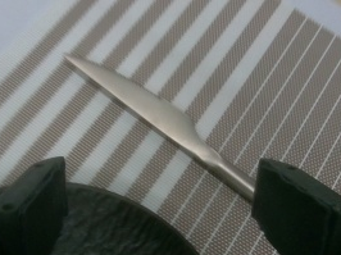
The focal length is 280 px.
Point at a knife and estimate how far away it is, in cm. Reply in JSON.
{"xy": [164, 122], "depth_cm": 19.1}
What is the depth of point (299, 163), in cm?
19.2
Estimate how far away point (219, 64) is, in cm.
20.4
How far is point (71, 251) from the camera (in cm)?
15.9
